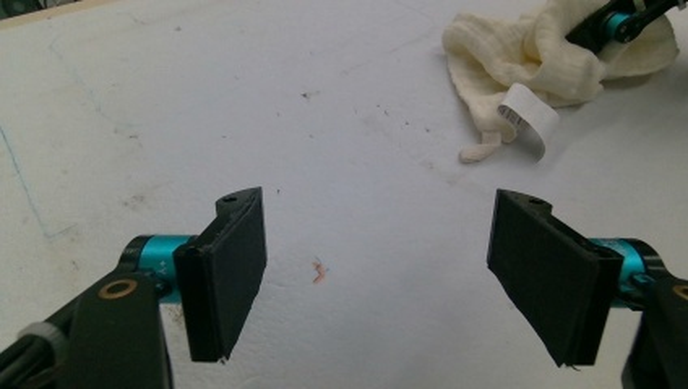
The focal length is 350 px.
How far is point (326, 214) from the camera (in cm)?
18.6
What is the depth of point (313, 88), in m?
0.259
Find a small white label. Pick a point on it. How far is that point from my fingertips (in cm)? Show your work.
Where the fingertips would meet: pixel (374, 217), depth ≈ 11.4 cm
Small white label: pixel (526, 114), depth ≈ 21.5 cm
Forward = object depth - fingertip depth = 21.5 - 11.4 = 10.1 cm
Right of the fingertips ≈ 10.2 cm
Down from the fingertips ≈ -5.7 cm
Distance = √(forward² + right² + down²) = √(10.1² + 10.2² + (-5.7)²) = 15.4 cm
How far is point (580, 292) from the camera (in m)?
0.070
